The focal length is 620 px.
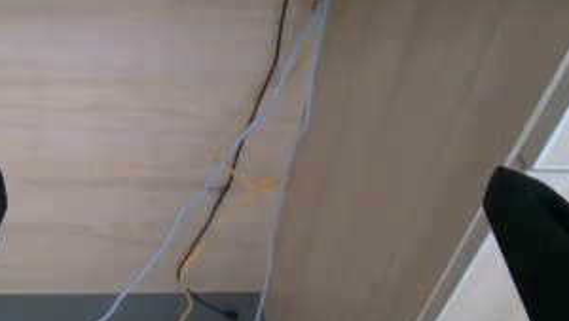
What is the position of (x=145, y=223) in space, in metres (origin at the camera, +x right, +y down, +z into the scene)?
(-0.242, 0.110, 1.079)

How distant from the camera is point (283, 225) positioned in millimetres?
1063

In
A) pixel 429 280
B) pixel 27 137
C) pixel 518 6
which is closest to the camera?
pixel 518 6

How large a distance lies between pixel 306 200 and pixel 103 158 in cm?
32.4

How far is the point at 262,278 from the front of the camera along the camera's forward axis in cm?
121.6

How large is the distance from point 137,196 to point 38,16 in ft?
1.135

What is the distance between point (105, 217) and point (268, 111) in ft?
1.145

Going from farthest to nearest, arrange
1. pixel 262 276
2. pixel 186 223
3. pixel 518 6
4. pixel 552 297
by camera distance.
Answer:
1. pixel 262 276
2. pixel 186 223
3. pixel 518 6
4. pixel 552 297

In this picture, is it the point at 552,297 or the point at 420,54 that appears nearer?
the point at 552,297

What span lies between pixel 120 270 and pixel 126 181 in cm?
23.2

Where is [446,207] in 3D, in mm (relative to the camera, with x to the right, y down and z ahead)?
(129, 40, 533)

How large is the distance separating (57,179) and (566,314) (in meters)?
0.974

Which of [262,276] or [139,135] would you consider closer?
[139,135]

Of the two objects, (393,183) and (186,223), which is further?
(186,223)

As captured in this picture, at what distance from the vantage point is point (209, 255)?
3.790ft

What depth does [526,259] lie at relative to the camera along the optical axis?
124 mm

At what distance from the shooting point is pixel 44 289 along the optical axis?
3.836 feet

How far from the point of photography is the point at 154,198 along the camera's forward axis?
1047 mm

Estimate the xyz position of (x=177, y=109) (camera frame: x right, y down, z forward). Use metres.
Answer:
(-0.158, -0.073, 0.933)

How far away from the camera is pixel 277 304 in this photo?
110.6 centimetres

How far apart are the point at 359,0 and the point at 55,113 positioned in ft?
1.514

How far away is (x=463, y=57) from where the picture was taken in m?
0.517

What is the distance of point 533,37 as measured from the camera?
1.410ft
